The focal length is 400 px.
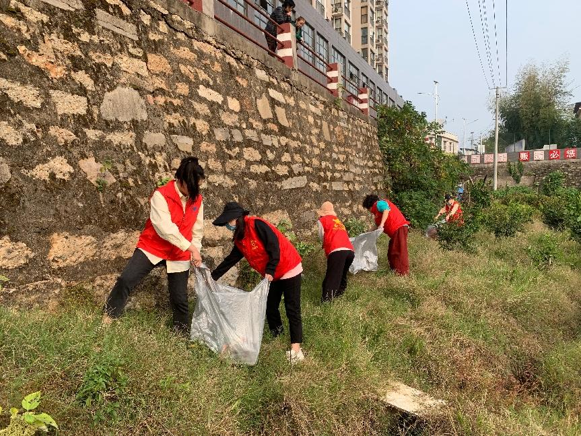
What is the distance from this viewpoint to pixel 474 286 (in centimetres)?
491

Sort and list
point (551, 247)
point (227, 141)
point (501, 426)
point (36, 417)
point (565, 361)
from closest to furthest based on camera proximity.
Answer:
point (36, 417), point (501, 426), point (565, 361), point (227, 141), point (551, 247)

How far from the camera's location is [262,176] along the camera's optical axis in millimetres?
5562

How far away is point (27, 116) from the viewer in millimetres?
2805

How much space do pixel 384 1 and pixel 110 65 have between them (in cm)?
4775

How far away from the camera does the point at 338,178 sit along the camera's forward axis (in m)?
8.43

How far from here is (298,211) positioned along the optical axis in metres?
6.53

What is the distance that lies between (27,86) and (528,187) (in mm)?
31974

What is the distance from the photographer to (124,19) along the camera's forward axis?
3.68 meters

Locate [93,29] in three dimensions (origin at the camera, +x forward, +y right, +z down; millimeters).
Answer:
(3367, -1648, -1580)

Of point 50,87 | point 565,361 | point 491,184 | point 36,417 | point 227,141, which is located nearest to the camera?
point 36,417

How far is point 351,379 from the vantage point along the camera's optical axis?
114 inches

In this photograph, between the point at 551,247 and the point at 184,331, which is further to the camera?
the point at 551,247

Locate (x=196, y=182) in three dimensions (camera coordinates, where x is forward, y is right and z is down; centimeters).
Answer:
(293, -69, -26)

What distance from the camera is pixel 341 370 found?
9.84 feet

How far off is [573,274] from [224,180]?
5.31 meters

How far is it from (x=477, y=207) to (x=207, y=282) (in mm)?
6860

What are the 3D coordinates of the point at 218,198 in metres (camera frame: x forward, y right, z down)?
(4.59, -0.82, -0.22)

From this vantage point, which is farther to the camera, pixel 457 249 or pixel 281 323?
pixel 457 249

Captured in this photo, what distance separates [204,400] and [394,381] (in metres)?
1.65

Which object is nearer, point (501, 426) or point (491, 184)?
point (501, 426)

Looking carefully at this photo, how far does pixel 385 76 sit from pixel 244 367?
158 ft

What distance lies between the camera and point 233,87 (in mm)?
5164
